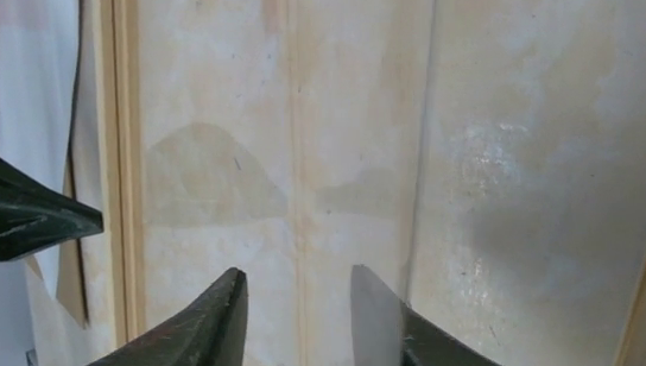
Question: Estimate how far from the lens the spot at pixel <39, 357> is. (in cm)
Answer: 71 cm

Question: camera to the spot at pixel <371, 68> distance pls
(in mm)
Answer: 178 mm

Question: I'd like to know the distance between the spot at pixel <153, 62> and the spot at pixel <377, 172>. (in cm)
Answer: 19 cm

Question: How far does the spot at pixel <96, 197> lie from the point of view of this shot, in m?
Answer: 0.42 m

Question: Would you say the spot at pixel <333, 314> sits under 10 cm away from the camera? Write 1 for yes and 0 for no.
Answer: 0

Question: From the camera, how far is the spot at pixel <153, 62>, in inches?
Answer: 12 in

